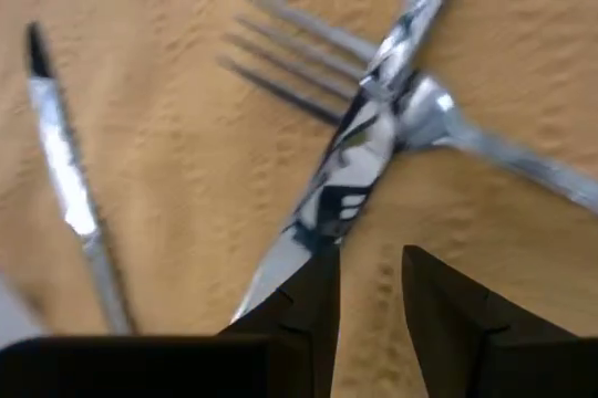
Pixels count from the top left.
Would the silver table knife at pixel [57, 137] remain out ahead of the end effector after it moves 10 centimeters forward?
Answer:
no
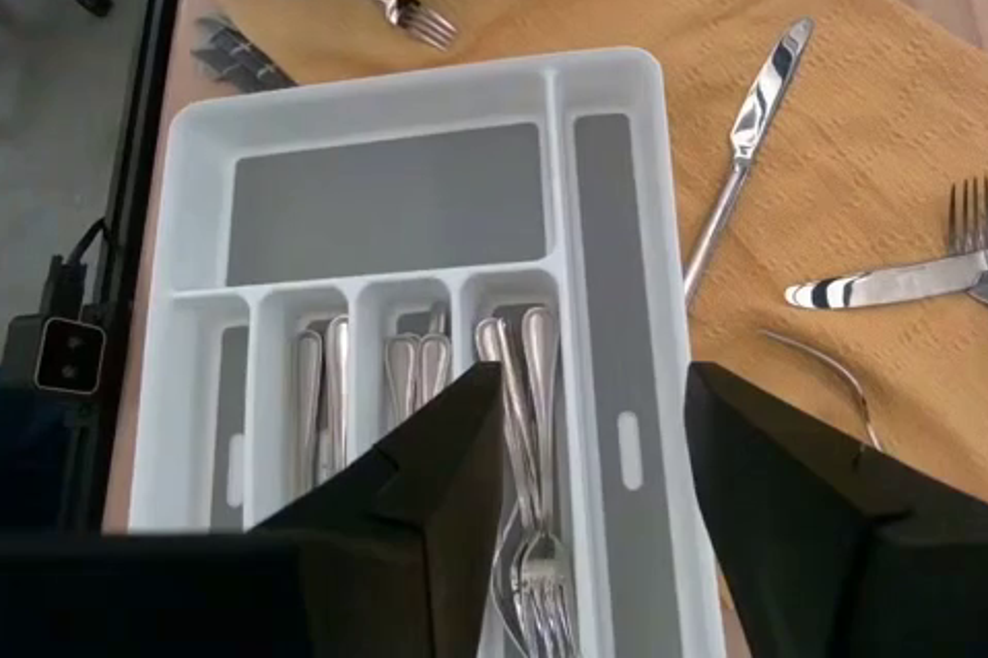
Would the fork at pixel [974, 234] remain out ahead of the end effector after it moves 20 centimeters forward?
Answer:
yes
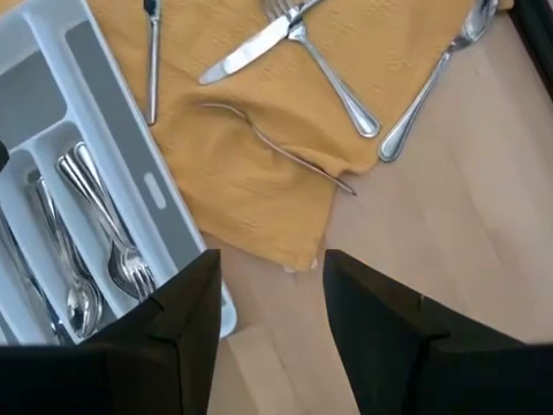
Would the silver table knife at pixel [274, 34] remain out ahead of the end effector after it moves 70 centimeters forward?
Answer:
no
